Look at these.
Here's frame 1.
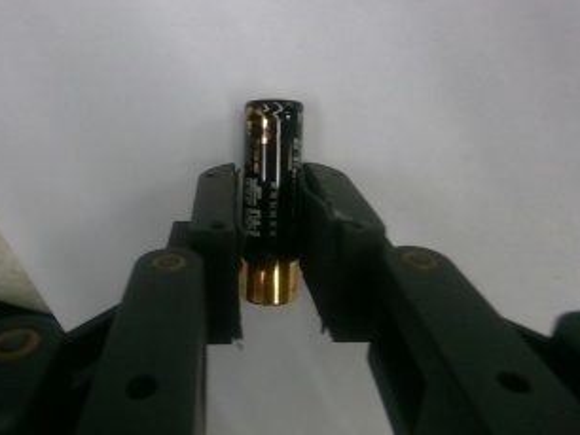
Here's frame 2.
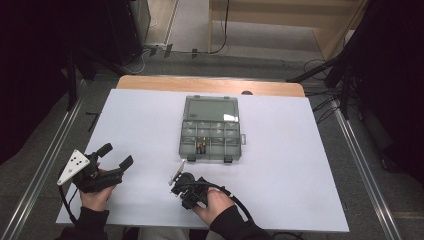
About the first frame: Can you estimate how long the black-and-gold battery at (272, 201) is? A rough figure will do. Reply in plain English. Best guess, 5 centimeters.
